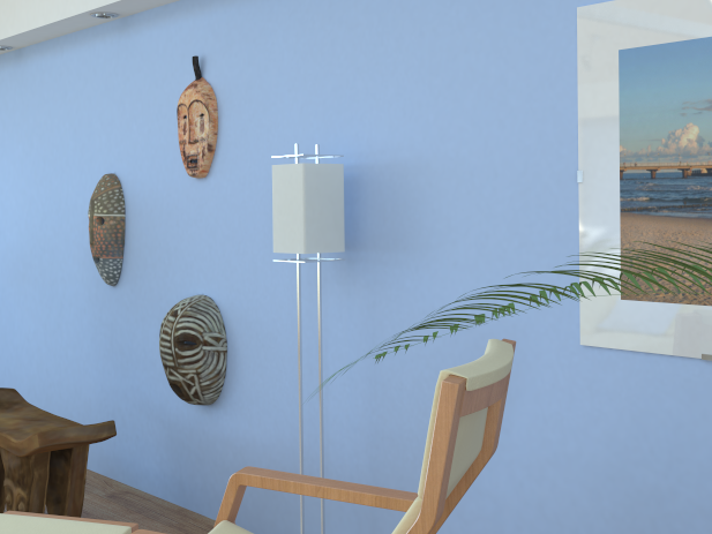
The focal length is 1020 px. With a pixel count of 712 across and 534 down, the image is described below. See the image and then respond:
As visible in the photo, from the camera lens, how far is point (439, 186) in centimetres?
325

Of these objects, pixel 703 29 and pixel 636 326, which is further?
pixel 636 326

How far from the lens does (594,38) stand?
2767 millimetres

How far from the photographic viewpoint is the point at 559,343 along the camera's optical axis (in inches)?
115

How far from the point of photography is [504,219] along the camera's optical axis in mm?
3053

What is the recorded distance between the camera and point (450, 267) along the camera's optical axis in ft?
10.6

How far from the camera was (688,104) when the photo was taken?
2570 mm

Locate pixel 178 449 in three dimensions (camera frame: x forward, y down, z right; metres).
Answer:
(4.52, 0.80, -0.78)

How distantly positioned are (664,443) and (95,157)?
326 cm

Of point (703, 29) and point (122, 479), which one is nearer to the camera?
point (703, 29)

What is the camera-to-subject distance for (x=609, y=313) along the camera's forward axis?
2.78m

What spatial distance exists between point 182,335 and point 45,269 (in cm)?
164

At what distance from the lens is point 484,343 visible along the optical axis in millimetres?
3141

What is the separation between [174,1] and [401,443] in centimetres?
218

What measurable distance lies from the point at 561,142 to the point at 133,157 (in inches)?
96.1

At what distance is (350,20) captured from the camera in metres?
3.53

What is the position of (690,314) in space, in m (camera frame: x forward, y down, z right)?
(2.60, 0.12, 0.85)

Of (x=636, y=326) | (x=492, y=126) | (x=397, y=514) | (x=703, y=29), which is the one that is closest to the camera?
(x=703, y=29)

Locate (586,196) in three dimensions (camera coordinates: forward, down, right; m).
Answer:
(2.82, -0.19, 0.64)

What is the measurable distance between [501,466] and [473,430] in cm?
87

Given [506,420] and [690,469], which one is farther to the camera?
[506,420]

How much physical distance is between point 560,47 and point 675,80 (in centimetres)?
39

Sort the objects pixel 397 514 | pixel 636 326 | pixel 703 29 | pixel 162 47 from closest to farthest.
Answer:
pixel 703 29 < pixel 636 326 < pixel 397 514 < pixel 162 47
